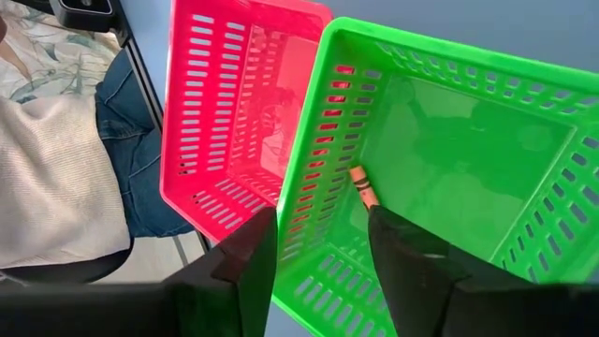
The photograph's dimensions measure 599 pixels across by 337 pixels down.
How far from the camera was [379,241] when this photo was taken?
0.098 m

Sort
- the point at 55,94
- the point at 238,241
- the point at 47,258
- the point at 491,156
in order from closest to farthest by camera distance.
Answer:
the point at 238,241, the point at 491,156, the point at 47,258, the point at 55,94

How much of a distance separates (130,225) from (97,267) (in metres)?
0.148

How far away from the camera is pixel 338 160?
17.4cm

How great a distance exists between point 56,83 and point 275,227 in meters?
2.108

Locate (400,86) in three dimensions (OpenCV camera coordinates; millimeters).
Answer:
(55, -44, 164)

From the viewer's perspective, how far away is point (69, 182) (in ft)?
1.761

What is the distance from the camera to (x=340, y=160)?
0.573ft

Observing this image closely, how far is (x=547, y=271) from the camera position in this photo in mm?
117

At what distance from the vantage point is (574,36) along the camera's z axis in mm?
122

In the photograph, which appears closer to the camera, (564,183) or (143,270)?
(564,183)

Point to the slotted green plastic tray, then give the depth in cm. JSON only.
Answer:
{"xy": [449, 150], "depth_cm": 15.8}

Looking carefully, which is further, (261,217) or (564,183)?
(564,183)

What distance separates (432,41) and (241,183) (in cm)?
18.9

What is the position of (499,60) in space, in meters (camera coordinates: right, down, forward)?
(0.061, -0.033, 0.091)

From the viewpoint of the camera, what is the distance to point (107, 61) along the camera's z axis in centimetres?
187.0

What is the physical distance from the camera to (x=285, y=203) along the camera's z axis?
0.158 meters

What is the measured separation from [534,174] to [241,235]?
0.138m
